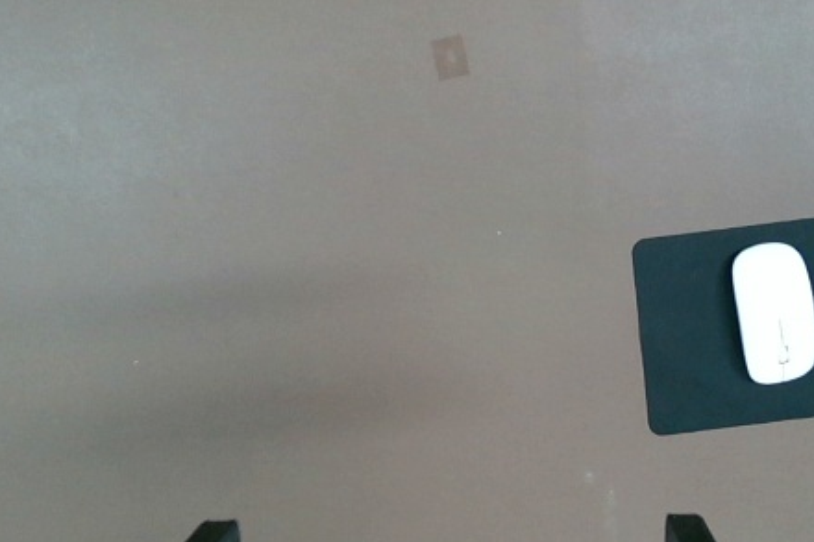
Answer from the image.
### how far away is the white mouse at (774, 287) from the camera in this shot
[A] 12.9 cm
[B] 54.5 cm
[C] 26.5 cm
[B] 54.5 cm

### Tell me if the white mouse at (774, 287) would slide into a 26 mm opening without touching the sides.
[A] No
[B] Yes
[A] No

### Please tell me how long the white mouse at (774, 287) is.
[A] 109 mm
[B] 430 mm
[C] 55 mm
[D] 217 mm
[A] 109 mm

